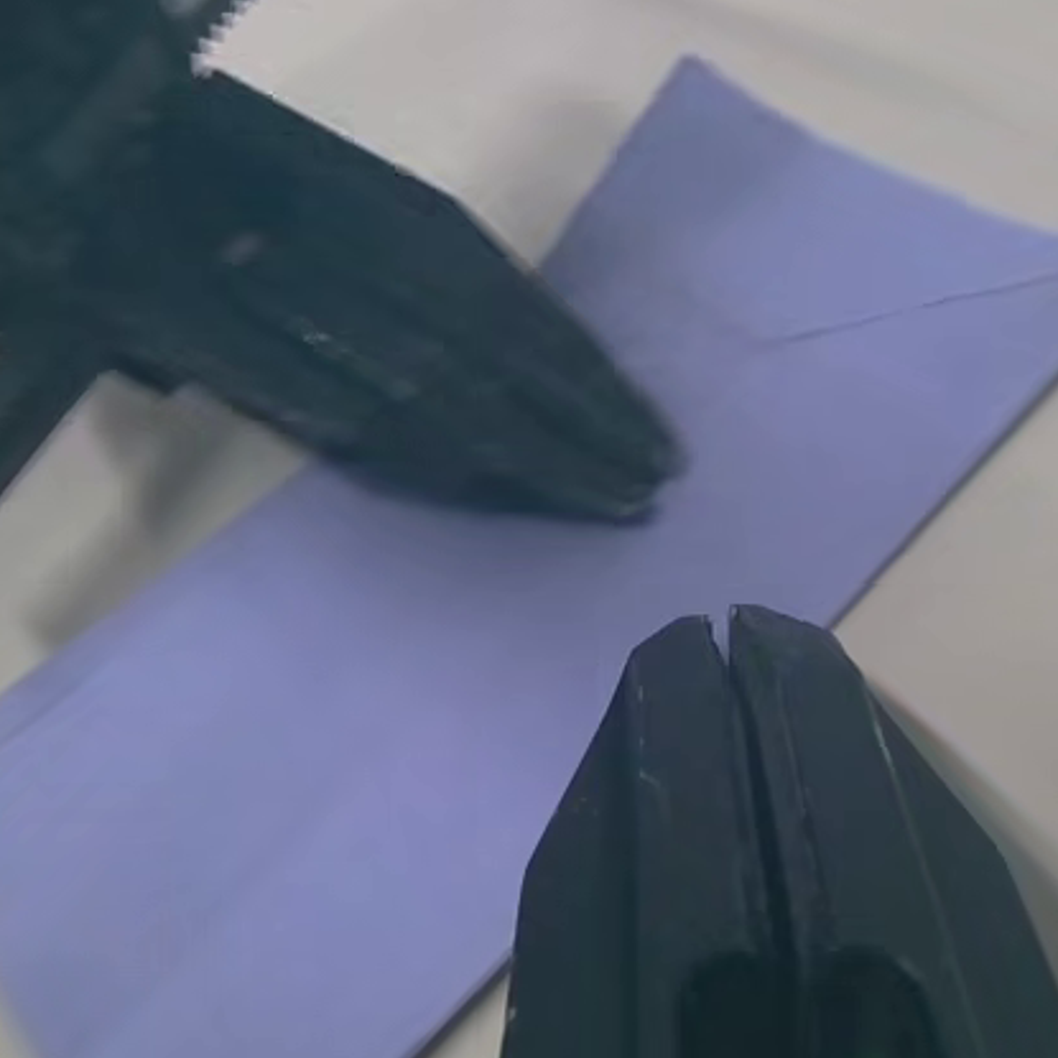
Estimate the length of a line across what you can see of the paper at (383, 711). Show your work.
Actual span ≈ 14.5 cm
Edges: (28, 1037), (946, 197)
Span in the image = sqrt((946 - 28)^2 + (1037 - 197)^2) = 1244 px
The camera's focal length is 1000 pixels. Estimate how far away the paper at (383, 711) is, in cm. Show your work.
Distance from the camera = focal length * actual span / span in the image = 1000 * 14.5 / 1244 = 11.7 cm
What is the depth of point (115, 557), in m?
0.147
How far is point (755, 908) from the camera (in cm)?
6.0
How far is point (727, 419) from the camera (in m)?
0.122
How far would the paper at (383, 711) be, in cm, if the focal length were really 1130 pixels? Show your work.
Distance from the camera = focal length * actual span / span in the image = 1130 * 14.5 / 1244 = 13.2 cm
